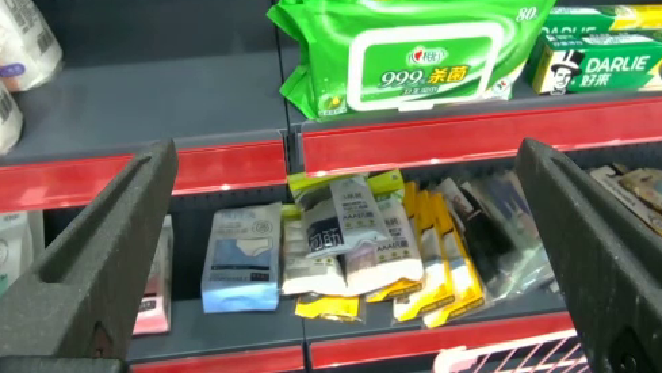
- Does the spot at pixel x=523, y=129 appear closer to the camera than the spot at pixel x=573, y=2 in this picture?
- yes
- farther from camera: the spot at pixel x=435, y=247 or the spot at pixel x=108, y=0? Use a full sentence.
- Of the spot at pixel x=435, y=247 and the spot at pixel x=108, y=0, the more remote from the camera is the spot at pixel x=435, y=247.
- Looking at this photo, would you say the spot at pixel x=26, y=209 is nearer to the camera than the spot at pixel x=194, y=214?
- yes
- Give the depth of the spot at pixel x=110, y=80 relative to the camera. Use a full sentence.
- The spot at pixel x=110, y=80 appears at a camera distance of 43.4 cm.
